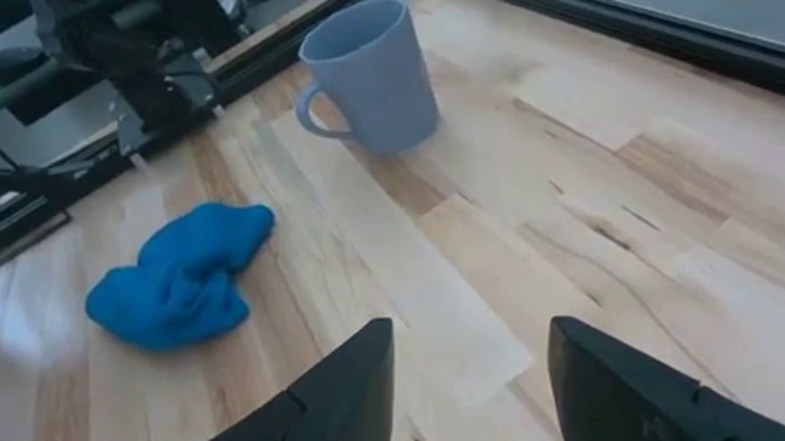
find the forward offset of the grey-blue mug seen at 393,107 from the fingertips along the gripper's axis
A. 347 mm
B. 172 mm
A
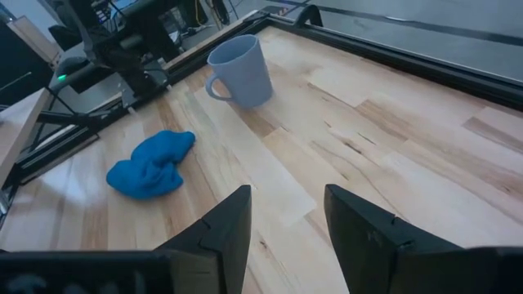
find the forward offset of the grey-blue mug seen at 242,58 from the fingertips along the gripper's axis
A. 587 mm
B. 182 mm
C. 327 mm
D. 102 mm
C
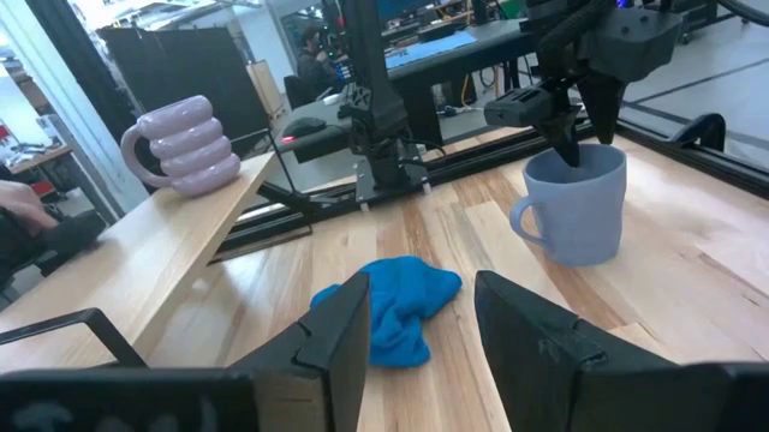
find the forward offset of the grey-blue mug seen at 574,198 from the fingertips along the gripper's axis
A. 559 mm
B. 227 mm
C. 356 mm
B
